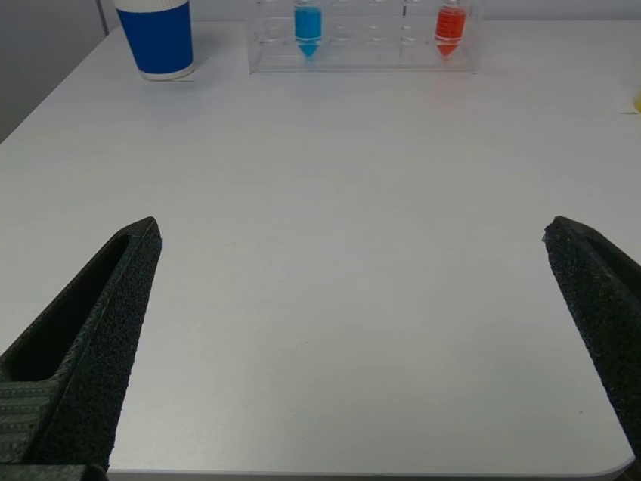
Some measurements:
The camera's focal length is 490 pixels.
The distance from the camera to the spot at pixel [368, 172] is 14.9 inches.
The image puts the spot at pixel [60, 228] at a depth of 13.0 inches.
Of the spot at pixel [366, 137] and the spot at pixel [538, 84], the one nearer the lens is the spot at pixel [366, 137].
